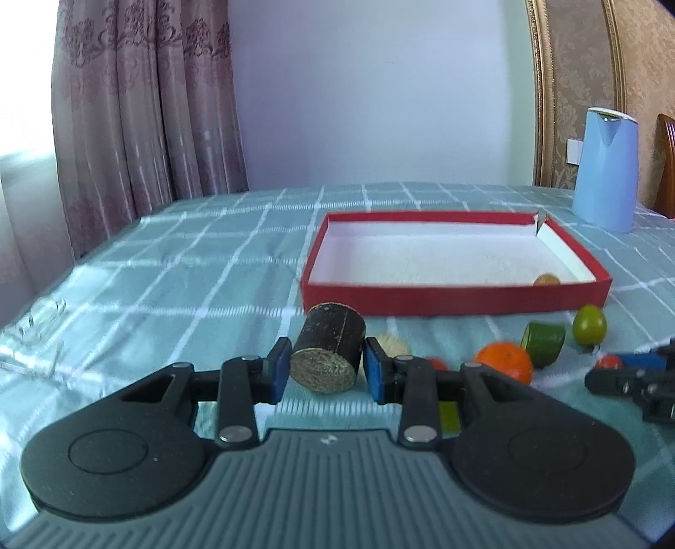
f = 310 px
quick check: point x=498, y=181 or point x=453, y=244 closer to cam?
point x=453, y=244

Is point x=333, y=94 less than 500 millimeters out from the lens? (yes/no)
no

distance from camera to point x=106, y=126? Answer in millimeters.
around 686 millimeters

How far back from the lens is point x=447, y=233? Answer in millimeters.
around 405 millimeters

